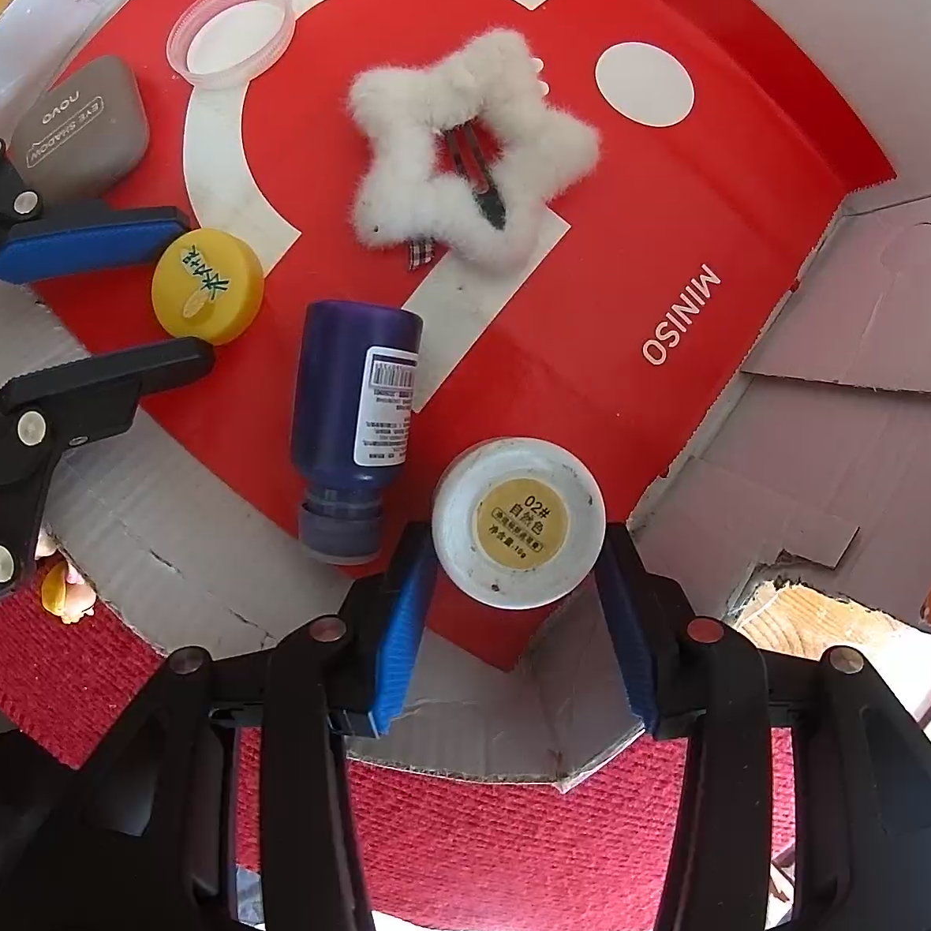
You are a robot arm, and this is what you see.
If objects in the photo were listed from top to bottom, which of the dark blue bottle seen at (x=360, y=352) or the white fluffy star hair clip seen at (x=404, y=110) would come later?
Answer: The dark blue bottle.
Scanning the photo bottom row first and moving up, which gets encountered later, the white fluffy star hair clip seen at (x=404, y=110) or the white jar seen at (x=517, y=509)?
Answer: The white fluffy star hair clip.
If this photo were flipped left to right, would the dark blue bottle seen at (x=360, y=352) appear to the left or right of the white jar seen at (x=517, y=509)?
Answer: Right.
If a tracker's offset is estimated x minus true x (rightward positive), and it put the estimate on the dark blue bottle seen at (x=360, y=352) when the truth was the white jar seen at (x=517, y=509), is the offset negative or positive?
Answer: Negative.
